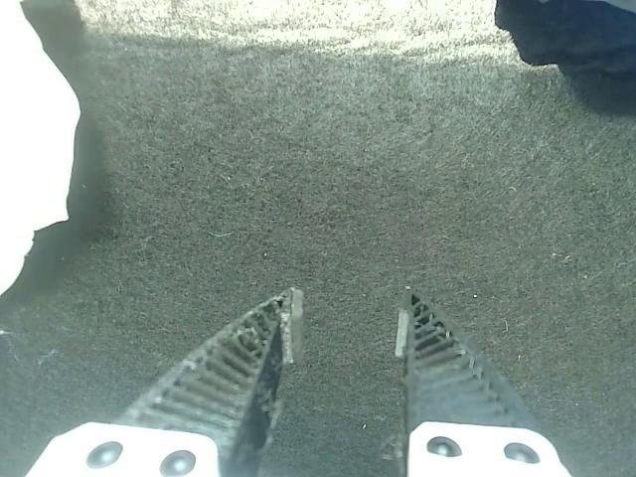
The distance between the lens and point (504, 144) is 18.7 centimetres.
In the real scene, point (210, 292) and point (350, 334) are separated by 6.5 centimetres, point to point.
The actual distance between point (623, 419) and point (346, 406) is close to 12.3 centimetres.
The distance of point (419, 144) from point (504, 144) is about 3.4 centimetres.
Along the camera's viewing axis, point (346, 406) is 20.5 centimetres out.
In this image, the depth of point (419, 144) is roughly 18.8 centimetres.
